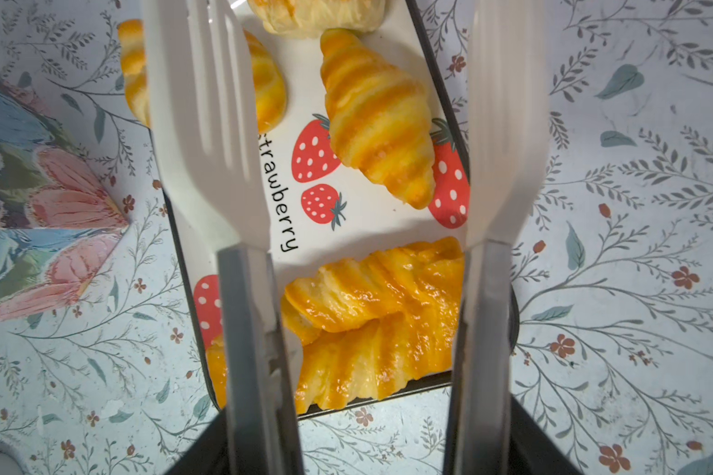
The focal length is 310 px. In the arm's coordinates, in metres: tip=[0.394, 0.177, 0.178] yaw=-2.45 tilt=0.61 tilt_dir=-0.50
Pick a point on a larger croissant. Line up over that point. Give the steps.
Larger croissant: pixel (409, 278)
Spot straight below the gripper: (415, 299)
Offset right in the picture ≈ -0.003 m
Offset up in the picture ≈ 0.013 m
Picture right, in the arm's axes = (cos(yaw), sin(yaw)) = (cos(-2.45), sin(-2.45)) = (-0.770, -0.638)
Picture up, in the arm's axes = (-sin(yaw), cos(yaw)) = (0.638, -0.770)
Move = offset right × picture right + offset up × picture up = -0.003 × (-0.770, -0.638) + 0.013 × (0.638, -0.770) = (0.011, -0.008) m
New position = tip + move = (0.394, 0.177) + (0.011, -0.008) = (0.405, 0.169) m
Length of the move = √(0.011² + (-0.008)²) = 0.014 m
Already lined up (within 0.02 m)? 0.014 < 0.02, so yes
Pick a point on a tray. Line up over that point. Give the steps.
Tray: pixel (375, 222)
Spot straight below the gripper: (415, 299)
Offset right in the picture ≈ -0.035 m
Offset up in the picture ≈ 0.051 m
Picture right, in the arm's axes = (cos(yaw), sin(yaw)) = (cos(-2.45), sin(-2.45)) = (-0.770, -0.638)
Picture up, in the arm's axes = (-sin(yaw), cos(yaw)) = (0.638, -0.770)
Move = offset right × picture right + offset up × picture up = -0.035 × (-0.770, -0.638) + 0.051 × (0.638, -0.770) = (0.059, -0.017) m
New position = tip + move = (0.394, 0.177) + (0.059, -0.017) = (0.453, 0.160) m
Length of the move = √(0.059² + (-0.017)²) = 0.061 m
Already lined up (within 0.02 m)? 0.061 ≥ 0.02, so no
